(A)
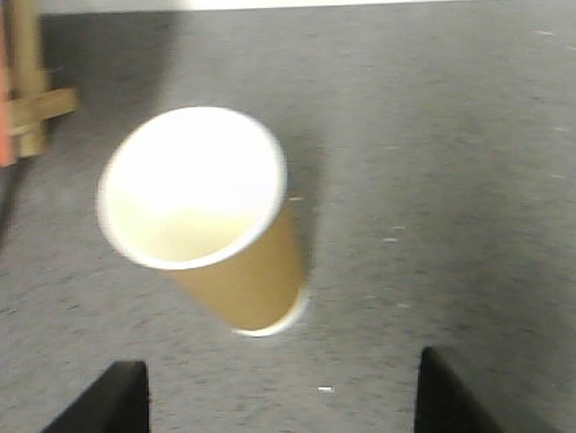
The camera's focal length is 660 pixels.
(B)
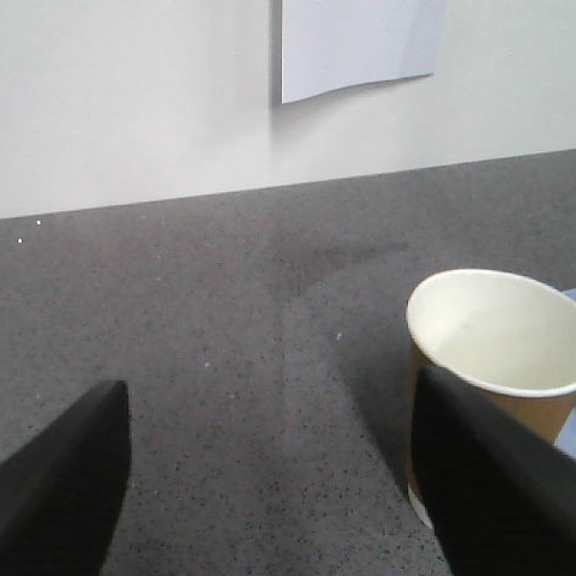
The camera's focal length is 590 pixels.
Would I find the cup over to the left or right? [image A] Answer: left
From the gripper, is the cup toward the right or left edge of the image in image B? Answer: right
